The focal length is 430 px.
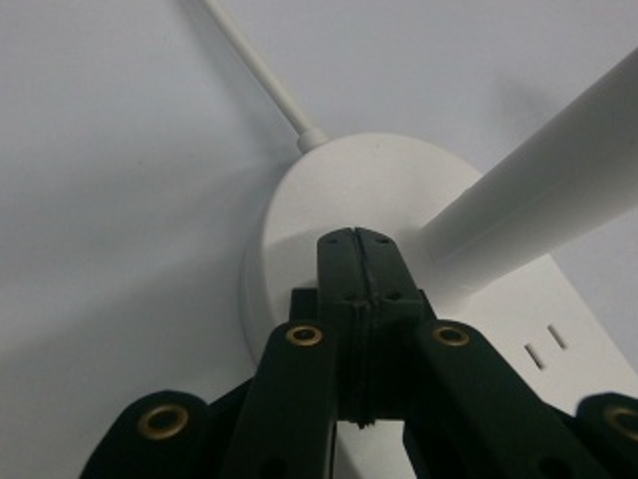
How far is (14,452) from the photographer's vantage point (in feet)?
0.321

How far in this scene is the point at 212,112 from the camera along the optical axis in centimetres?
15.9

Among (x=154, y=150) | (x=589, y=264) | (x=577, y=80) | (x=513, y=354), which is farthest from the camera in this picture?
(x=577, y=80)

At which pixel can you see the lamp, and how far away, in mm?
[359, 200], 128 mm

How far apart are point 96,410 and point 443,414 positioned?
0.291ft

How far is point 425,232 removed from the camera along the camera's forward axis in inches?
3.90

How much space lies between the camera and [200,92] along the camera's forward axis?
0.529ft

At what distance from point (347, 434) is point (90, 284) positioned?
81 mm

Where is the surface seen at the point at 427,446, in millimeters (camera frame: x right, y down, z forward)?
(17, 33, 69)

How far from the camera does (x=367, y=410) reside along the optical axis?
3.08 inches

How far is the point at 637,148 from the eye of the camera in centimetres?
6.7

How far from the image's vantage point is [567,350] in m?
0.133

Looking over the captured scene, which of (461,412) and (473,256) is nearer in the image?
(461,412)

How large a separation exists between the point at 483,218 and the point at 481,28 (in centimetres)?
21.4

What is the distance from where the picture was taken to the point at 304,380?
61 millimetres

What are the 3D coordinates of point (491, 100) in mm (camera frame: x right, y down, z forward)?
(91, -73, 228)

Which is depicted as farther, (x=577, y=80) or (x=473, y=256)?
(x=577, y=80)

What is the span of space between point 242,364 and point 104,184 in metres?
0.070
